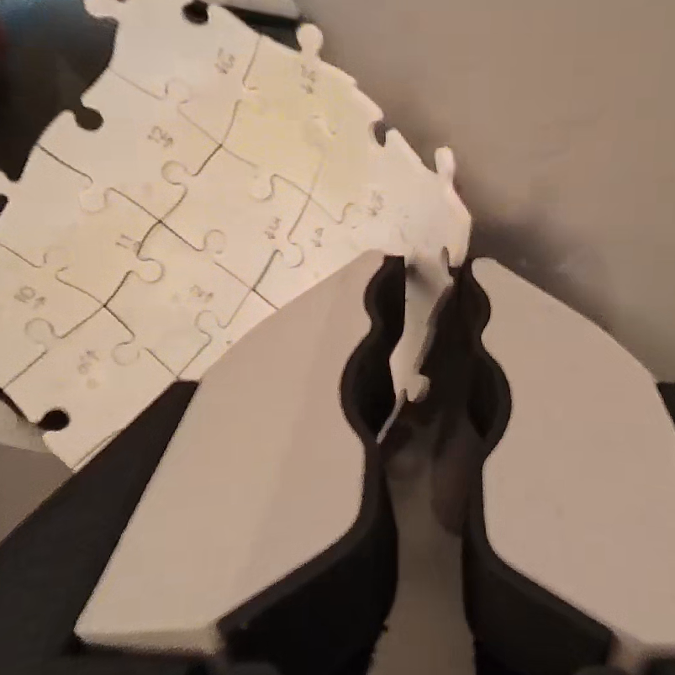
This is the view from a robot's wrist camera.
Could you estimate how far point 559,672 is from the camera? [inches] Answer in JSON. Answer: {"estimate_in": 2.7}
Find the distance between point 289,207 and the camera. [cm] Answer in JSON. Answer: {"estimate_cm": 15.6}
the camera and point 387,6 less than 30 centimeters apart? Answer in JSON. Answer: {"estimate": true}
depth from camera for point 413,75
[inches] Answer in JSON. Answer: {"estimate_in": 6.1}
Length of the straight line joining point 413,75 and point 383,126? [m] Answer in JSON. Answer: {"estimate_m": 0.021}
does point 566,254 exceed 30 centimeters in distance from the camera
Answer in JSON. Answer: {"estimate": false}
